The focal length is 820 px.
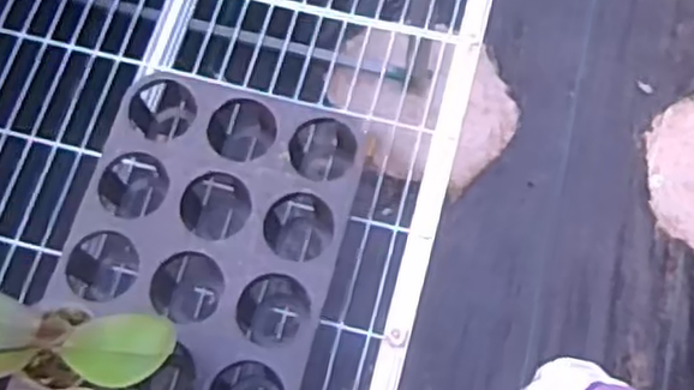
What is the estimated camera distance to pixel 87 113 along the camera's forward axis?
1.019m

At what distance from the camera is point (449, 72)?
1031mm

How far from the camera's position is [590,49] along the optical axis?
5.472 feet

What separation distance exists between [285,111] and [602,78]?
88.7cm

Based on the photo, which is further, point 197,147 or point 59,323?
point 197,147

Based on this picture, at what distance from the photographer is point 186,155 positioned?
36.63 inches

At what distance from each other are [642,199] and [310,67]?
0.816m

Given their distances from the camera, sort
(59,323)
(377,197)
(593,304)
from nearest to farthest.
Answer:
(59,323) → (377,197) → (593,304)

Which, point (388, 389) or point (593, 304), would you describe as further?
point (593, 304)

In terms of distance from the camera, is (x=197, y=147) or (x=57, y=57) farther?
(x=57, y=57)

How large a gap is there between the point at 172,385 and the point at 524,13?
3.694 feet

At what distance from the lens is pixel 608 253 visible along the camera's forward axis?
1.516 metres

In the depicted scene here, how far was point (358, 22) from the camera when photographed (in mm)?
1060

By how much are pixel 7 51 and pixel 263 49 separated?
1.050ft

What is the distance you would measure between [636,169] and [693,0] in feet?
1.361

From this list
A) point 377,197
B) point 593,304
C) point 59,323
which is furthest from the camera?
point 593,304

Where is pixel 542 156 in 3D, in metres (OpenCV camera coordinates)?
(0.377, -0.074, 1.579)

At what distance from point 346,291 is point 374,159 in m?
0.169

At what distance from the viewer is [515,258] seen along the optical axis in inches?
59.58

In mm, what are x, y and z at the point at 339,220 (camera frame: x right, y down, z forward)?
(-8, 28, 900)

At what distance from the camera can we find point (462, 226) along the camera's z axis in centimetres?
152.8

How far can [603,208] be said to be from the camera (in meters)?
1.540

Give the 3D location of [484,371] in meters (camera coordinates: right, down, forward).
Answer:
(0.245, 0.314, 1.456)
